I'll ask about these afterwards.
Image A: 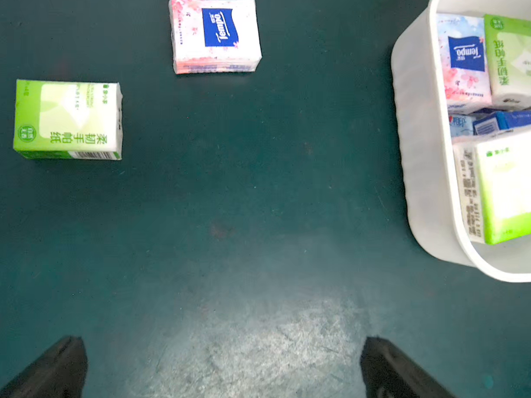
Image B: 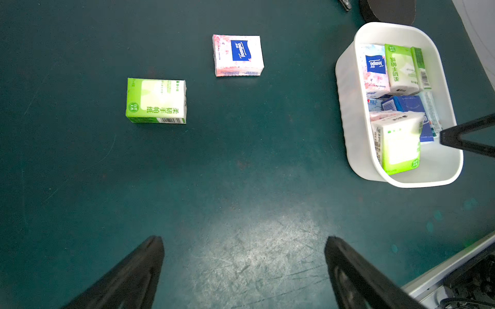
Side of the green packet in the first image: left.
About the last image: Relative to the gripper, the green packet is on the left.
